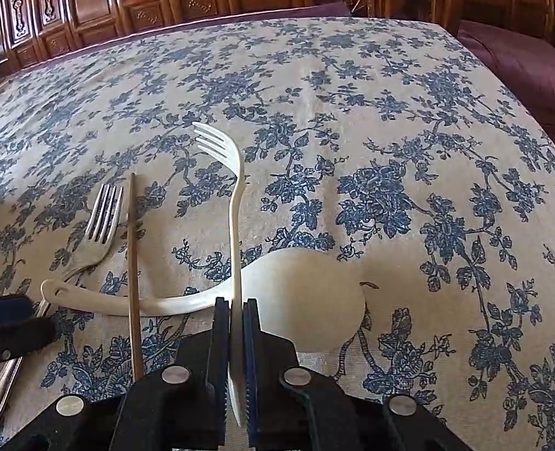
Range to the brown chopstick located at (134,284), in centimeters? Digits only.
17.1
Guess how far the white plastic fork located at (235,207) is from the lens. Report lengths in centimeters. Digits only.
16.9
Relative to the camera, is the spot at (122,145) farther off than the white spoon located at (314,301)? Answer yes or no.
Yes.
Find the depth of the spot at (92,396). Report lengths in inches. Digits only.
5.1
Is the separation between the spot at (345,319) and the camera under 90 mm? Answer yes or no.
No.
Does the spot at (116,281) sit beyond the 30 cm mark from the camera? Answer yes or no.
No.
